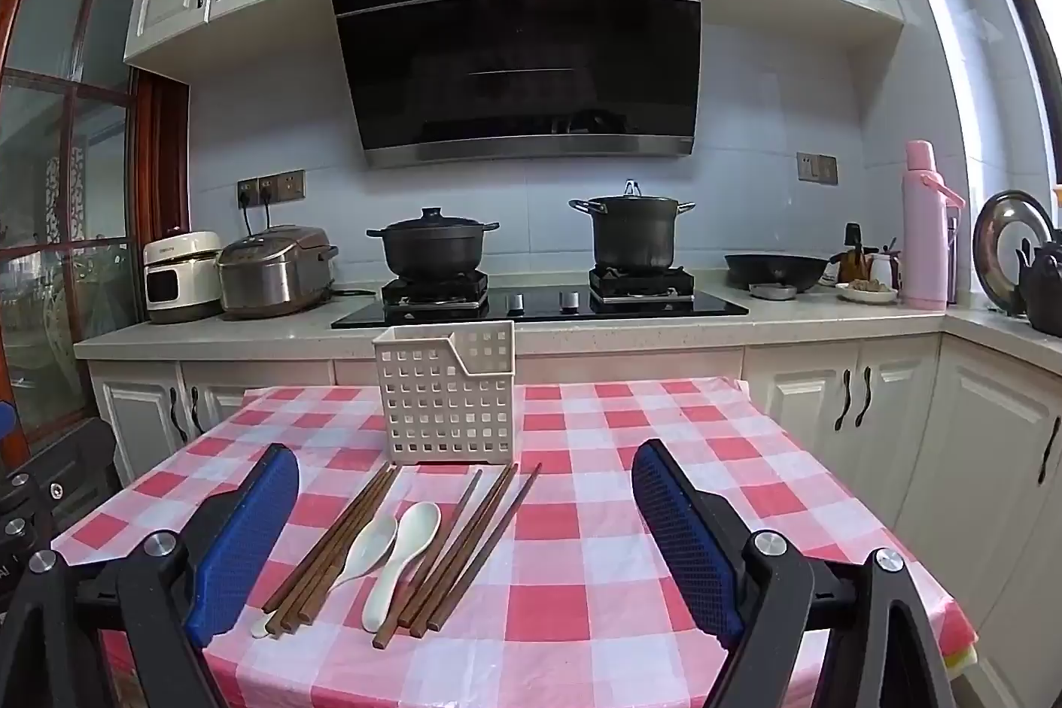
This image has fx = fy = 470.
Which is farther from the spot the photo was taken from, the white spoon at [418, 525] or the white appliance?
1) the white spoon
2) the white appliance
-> 2)
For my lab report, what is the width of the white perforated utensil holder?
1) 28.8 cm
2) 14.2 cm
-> 2)
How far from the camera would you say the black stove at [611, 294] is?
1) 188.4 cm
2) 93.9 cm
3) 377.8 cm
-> 2)
